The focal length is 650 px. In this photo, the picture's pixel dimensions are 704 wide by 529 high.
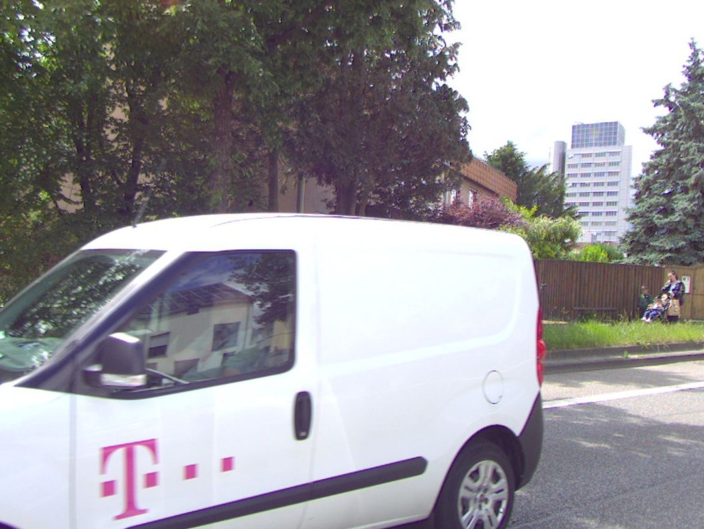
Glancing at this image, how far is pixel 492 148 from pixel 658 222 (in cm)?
1360

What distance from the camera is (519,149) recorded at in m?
41.6

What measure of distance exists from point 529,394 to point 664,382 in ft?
24.3

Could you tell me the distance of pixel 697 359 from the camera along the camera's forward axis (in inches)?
541

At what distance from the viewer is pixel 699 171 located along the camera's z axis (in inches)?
1111

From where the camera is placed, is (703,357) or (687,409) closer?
(687,409)

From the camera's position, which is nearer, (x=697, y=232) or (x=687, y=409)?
(x=687, y=409)

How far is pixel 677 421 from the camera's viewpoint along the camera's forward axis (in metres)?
7.63

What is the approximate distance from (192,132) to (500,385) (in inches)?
384

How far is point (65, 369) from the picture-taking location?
279cm

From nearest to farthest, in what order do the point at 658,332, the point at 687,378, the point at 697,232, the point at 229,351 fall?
1. the point at 229,351
2. the point at 687,378
3. the point at 658,332
4. the point at 697,232

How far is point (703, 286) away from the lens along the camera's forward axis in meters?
23.2

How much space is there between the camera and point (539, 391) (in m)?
4.03

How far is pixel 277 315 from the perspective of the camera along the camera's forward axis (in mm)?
3054

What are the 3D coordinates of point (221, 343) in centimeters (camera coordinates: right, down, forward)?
(-58, 34, 283)

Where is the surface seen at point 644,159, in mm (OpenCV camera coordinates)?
(11814, -4087, 28893)

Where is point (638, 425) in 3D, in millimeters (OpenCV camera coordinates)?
(2932, 1615, 7241)

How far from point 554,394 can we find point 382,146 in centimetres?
967

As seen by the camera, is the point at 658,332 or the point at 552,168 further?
the point at 552,168

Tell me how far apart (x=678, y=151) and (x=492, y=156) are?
46.3 feet

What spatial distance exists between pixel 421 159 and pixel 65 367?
11814mm

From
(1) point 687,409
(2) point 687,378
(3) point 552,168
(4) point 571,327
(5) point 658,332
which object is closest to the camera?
(4) point 571,327

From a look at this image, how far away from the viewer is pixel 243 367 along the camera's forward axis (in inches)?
108
